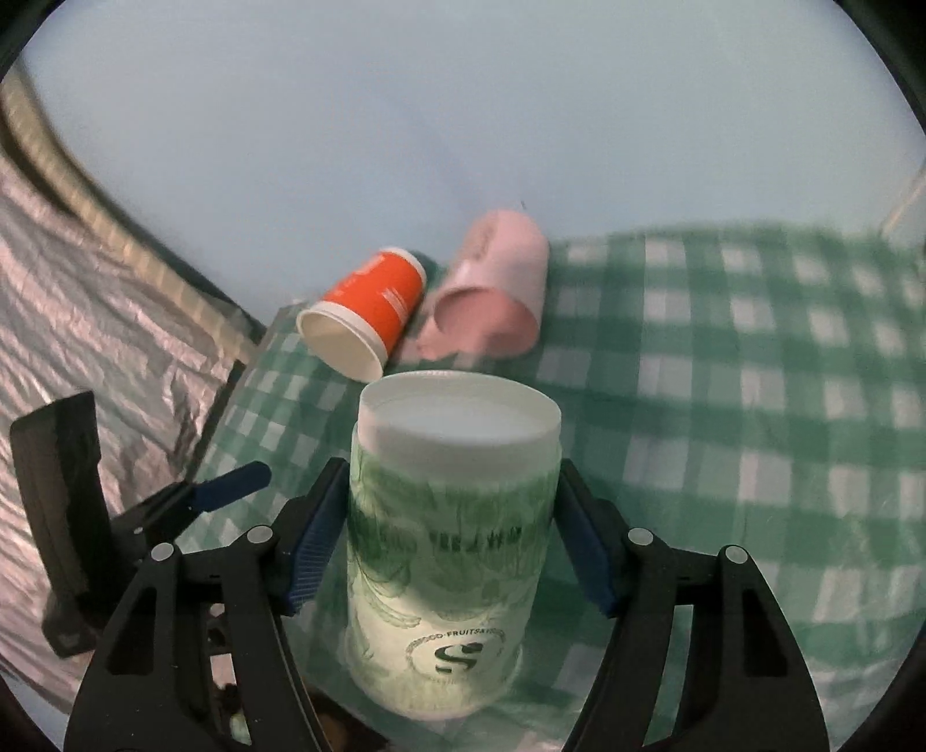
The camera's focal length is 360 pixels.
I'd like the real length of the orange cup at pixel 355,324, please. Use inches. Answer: 5.0 in
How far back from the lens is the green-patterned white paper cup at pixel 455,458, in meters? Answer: 0.082 m
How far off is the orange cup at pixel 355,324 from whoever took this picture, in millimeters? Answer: 264 mm
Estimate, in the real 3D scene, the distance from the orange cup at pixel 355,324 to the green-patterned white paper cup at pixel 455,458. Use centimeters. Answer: 20.4 cm
